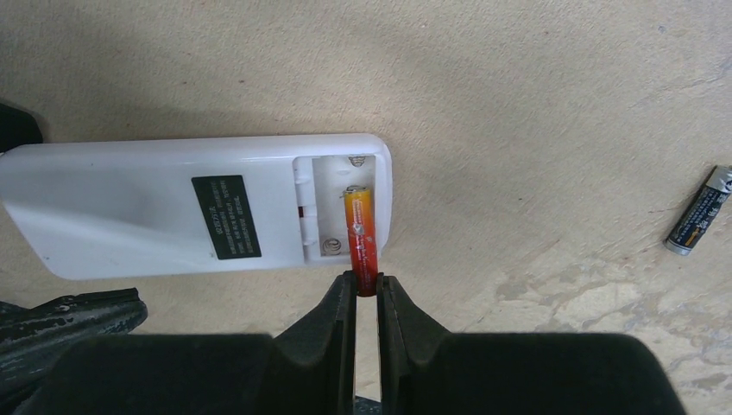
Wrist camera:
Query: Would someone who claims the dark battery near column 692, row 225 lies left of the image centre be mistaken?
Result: yes
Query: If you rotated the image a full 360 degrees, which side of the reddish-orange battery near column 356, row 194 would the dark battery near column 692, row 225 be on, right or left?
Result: right
